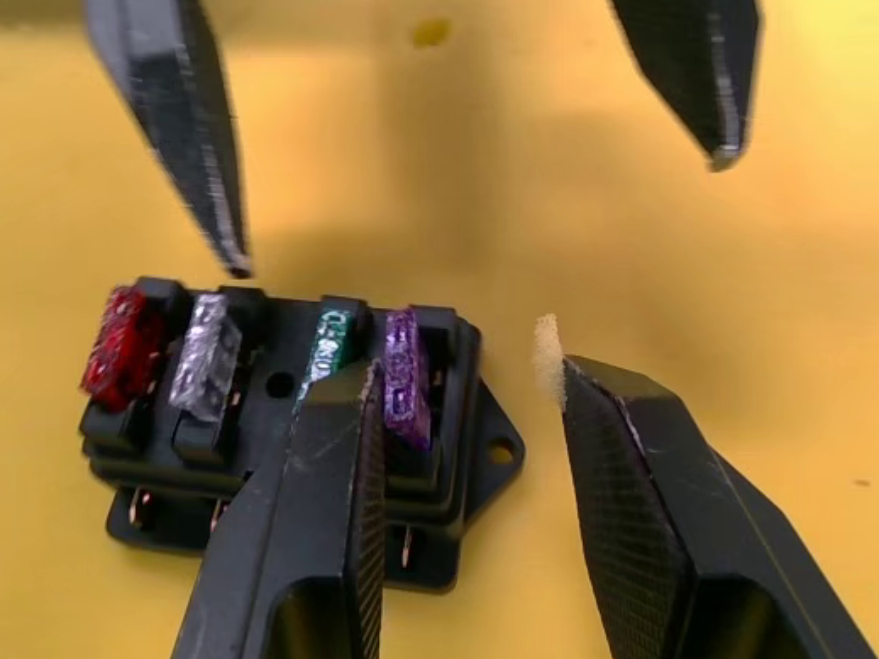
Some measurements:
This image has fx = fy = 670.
Operator: How far does the green fuse at x=332, y=344 lie from the point of view of this shot in meters? Format: JSON
Robot: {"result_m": 0.118}
Operator: From this vantage point, how far off is the red fuse at x=121, y=363 in meters? Format: JSON
Robot: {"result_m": 0.117}
Operator: Sanity check: how long is the red fuse at x=121, y=363 really in meters? Format: JSON
Robot: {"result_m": 0.022}
Operator: What is the distance between the camera and the purple fuse at x=407, y=417 in meters? Format: JSON
Robot: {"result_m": 0.106}
Operator: need width of the red fuse at x=121, y=363
I need it in meters. Format: JSON
Robot: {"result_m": 0.011}
